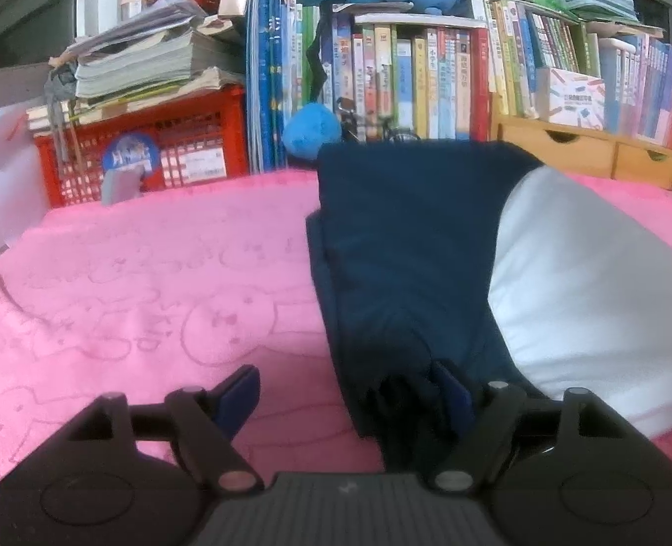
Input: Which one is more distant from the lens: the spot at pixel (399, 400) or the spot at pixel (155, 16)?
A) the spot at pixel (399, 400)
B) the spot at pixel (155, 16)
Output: B) the spot at pixel (155, 16)
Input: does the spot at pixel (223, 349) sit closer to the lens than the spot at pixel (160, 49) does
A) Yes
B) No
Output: A) Yes
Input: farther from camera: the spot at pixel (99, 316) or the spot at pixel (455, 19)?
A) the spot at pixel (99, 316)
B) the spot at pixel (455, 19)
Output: B) the spot at pixel (455, 19)
